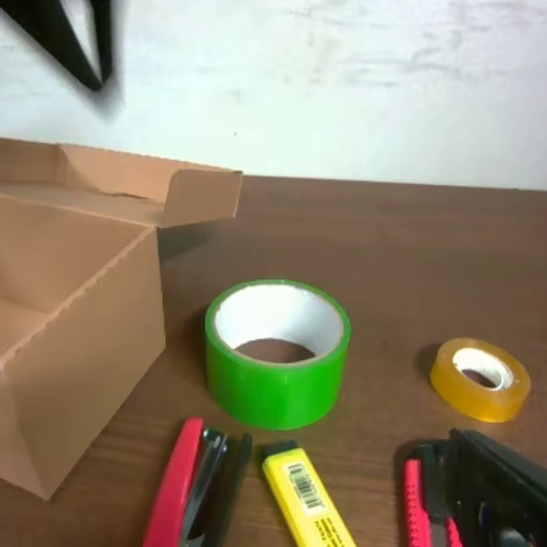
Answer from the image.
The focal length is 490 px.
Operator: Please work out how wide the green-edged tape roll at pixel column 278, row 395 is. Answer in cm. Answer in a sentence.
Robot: From the image, the width of the green-edged tape roll at pixel column 278, row 395 is estimated at 8 cm.
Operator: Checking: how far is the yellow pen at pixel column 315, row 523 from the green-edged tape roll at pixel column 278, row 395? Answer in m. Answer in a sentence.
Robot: The distance of the yellow pen at pixel column 315, row 523 from the green-edged tape roll at pixel column 278, row 395 is about 0.07 m.
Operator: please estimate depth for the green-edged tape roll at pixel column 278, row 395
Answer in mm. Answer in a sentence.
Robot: The green-edged tape roll at pixel column 278, row 395 sits 280 mm from the camera.
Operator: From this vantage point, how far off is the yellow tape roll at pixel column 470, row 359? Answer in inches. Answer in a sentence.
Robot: Seen from the camera, the yellow tape roll at pixel column 470, row 359 lies at a depth of 13 in.
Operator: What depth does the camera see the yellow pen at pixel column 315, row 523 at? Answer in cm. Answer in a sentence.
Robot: The yellow pen at pixel column 315, row 523 has a depth from the camera of 23 cm.
